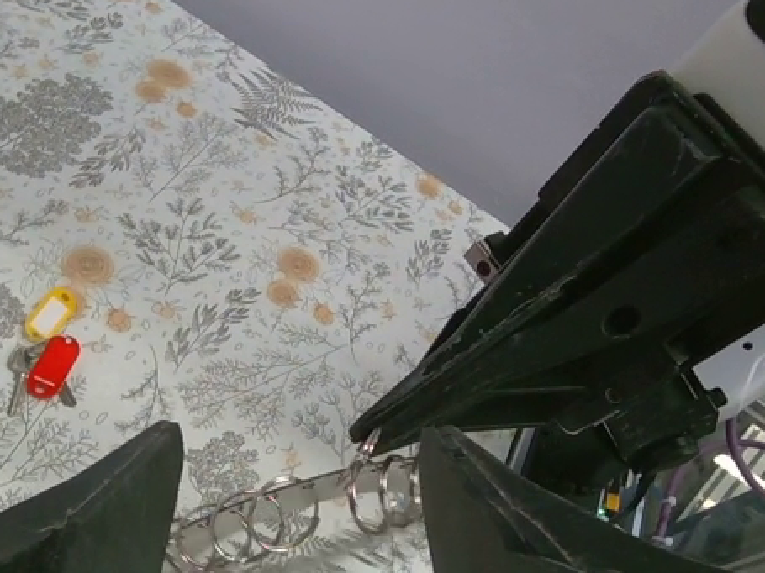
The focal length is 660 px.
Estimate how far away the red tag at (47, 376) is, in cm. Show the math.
Actual size ≈ 4.7 cm
Endpoints: (35, 397), (71, 338)
Size in the image = sqrt((71 - 35)^2 + (397 - 338)^2) = 69 px
Depth = focal length * actual size / size in the image = 660 * 4.7 / 69 = 45.0 cm
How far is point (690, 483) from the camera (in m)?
0.637
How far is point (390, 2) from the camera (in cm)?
69.7
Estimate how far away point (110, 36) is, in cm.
67.7
